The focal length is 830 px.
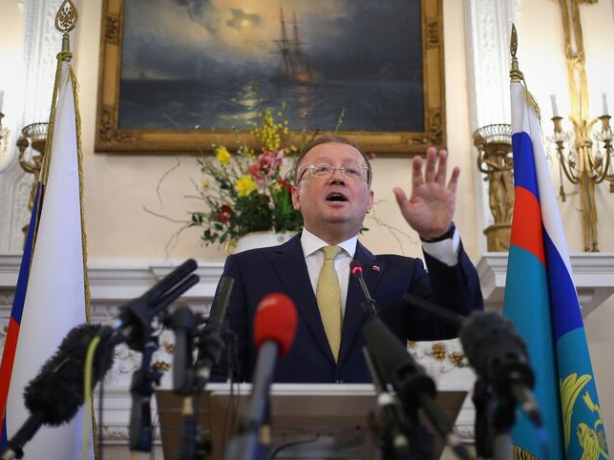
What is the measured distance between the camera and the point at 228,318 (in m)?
2.55

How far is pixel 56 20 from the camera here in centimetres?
383

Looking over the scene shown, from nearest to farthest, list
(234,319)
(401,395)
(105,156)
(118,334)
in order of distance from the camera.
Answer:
1. (401,395)
2. (118,334)
3. (234,319)
4. (105,156)

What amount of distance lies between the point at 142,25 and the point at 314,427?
3.76m

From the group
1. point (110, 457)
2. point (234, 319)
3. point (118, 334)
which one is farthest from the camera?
point (110, 457)

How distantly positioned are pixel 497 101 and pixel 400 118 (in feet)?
1.91

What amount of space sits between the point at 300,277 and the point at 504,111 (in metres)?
2.64

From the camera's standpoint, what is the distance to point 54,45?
495cm

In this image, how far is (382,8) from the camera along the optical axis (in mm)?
5096

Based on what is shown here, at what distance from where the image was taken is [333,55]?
500 cm

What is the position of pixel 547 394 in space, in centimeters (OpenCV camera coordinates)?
(88, 61, 303)

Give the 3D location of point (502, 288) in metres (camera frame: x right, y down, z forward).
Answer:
(0.99, 0.30, 4.17)

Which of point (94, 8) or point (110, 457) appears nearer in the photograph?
point (110, 457)

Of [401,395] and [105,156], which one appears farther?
[105,156]

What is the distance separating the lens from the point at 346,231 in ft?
9.03

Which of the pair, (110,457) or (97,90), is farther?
(97,90)

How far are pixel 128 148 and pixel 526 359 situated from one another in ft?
12.2

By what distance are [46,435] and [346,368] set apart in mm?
1306

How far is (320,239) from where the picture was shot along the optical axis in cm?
279

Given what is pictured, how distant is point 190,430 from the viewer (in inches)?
62.2

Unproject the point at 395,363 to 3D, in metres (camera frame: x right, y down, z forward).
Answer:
(0.16, 0.24, 1.51)

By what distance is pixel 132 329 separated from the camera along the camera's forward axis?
5.88 feet

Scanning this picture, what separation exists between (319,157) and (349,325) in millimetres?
651
